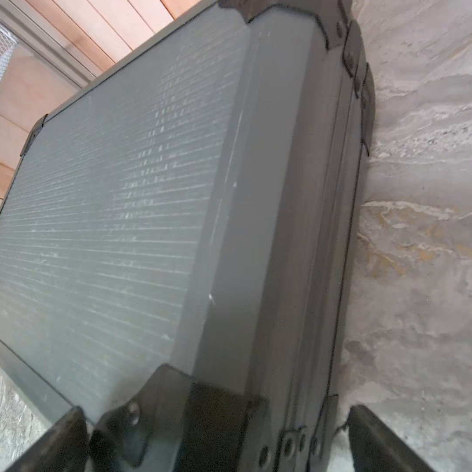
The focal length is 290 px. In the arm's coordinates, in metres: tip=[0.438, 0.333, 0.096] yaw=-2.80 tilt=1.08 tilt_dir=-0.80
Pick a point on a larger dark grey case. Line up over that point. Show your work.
Larger dark grey case: at (173, 234)
Going straight down, the gripper lands at: (221, 423)
Gap right in the image ≈ -0.002 m
Gap up in the image ≈ 0.056 m
Image right, in the arm's axes = (cos(yaw), sin(yaw)) = (cos(-2.80), sin(-2.80)) = (-0.942, -0.335)
Image up, in the arm's axes = (-sin(yaw), cos(yaw)) = (0.335, -0.942)
Move = gap right × image right + gap up × image up = -0.002 × (-0.942, -0.335) + 0.056 × (0.335, -0.942) = (0.021, -0.052) m
New position = tip + move = (0.438, 0.333) + (0.021, -0.052) = (0.459, 0.281) m
Length of the move = √(0.021² + (-0.052)²) = 0.056 m
Lined up to begin with (within 0.02 m)? 0.056 ≥ 0.02, so no
